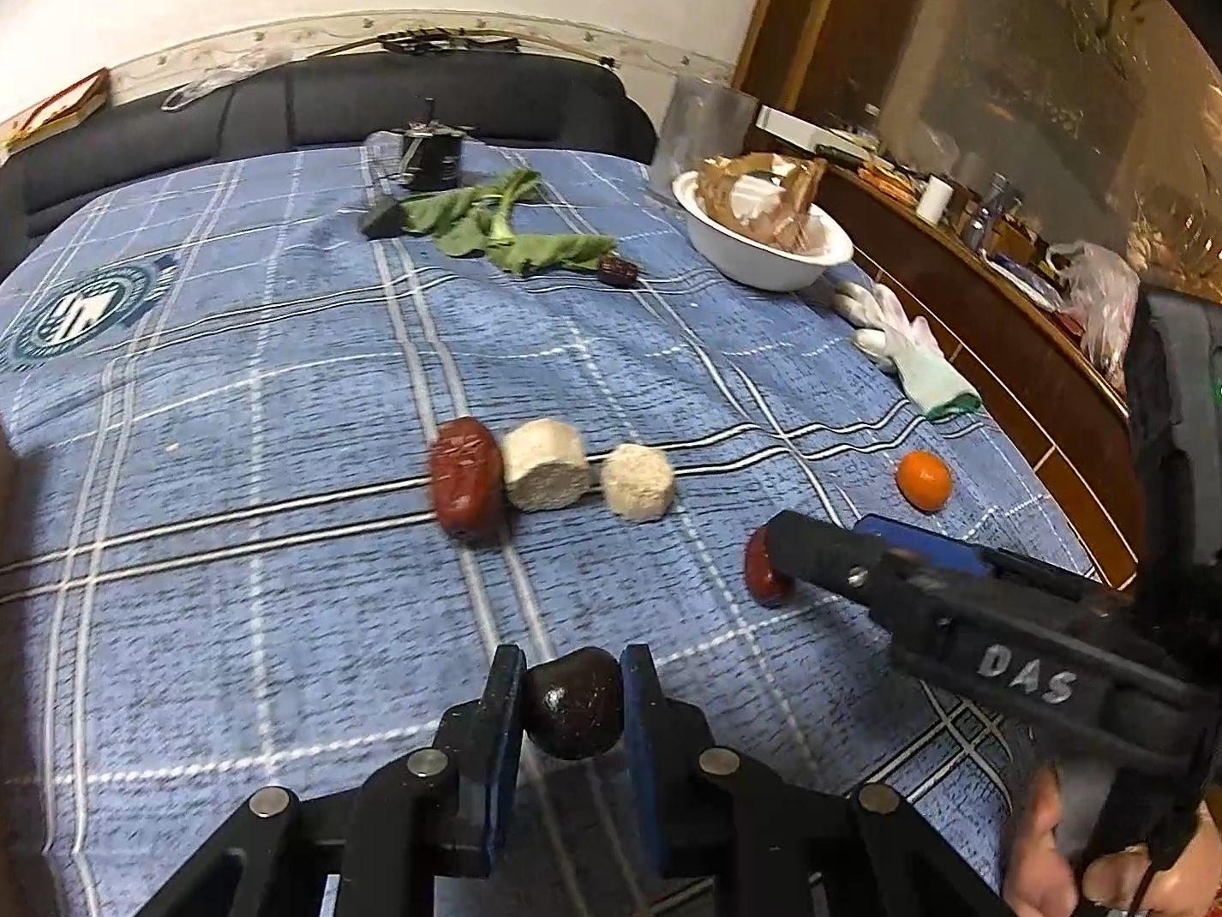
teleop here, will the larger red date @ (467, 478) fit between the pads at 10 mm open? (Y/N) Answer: N
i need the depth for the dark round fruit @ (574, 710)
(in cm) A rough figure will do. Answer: 11 cm
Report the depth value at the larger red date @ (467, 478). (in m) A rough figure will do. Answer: 0.16 m
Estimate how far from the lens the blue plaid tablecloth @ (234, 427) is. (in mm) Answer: 182 mm
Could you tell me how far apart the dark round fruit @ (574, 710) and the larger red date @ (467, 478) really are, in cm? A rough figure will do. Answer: 8 cm
